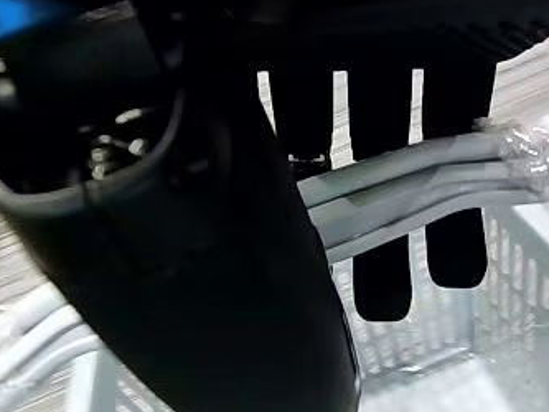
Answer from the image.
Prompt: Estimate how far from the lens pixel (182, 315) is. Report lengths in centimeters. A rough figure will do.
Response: Estimated at 7cm.

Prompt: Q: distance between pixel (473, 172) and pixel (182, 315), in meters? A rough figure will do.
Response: Roughly 0.06m in a straight line.

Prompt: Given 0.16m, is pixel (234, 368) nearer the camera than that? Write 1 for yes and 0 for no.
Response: 1

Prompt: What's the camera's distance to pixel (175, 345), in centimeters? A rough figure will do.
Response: Estimated at 7cm.

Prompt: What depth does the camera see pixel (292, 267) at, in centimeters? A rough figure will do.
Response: Estimated at 7cm.

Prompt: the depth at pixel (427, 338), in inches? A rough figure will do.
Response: I'd estimate 16in.

